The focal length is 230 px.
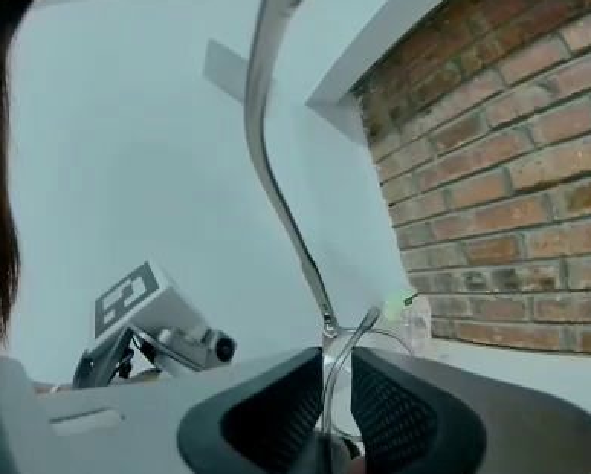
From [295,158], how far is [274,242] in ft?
0.69

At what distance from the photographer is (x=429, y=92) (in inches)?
14.94

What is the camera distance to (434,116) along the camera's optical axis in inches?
15.20

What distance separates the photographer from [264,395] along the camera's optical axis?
0.225 ft

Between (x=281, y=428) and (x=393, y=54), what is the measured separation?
0.67m

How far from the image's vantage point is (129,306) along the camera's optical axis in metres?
0.13

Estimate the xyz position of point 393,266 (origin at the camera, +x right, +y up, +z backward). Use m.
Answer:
(0.247, -0.077, -0.546)

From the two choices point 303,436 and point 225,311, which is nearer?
point 303,436

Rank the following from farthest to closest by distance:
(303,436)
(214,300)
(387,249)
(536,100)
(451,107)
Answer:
1. (387,249)
2. (214,300)
3. (451,107)
4. (536,100)
5. (303,436)

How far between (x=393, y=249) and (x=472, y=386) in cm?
53.5

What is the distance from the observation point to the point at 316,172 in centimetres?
54.8

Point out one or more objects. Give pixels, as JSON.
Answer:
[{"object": "glasses", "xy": [257, 120]}]

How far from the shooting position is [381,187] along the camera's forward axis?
57.3 cm

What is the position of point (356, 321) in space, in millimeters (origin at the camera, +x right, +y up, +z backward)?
(140, -203, -513)

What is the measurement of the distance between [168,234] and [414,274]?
1.934ft

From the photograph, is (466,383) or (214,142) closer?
(466,383)

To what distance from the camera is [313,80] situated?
1.593 ft

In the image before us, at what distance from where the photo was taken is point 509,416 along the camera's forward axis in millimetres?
36
